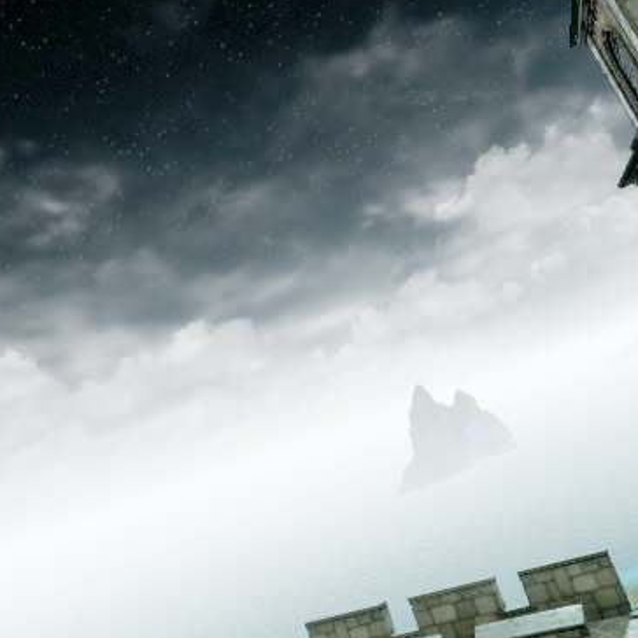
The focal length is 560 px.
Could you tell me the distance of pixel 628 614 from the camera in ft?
46.1

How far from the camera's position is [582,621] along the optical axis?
11482 mm

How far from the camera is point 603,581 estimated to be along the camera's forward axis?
47.1 ft

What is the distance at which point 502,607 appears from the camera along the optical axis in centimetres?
1537

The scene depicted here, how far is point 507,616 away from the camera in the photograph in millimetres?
15208

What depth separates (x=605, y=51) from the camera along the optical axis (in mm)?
18803

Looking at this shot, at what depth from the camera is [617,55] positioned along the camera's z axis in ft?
59.9

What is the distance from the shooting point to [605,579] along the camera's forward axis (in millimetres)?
14344
